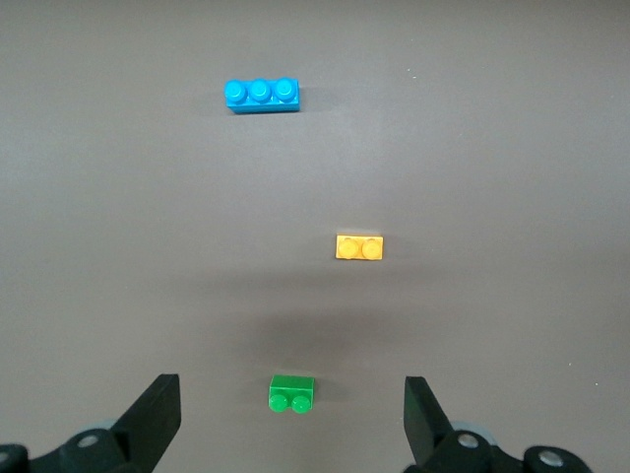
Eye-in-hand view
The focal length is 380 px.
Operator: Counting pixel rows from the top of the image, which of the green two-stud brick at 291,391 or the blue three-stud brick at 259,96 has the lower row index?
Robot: the blue three-stud brick
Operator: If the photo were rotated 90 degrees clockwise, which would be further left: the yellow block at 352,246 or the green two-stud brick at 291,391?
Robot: the green two-stud brick
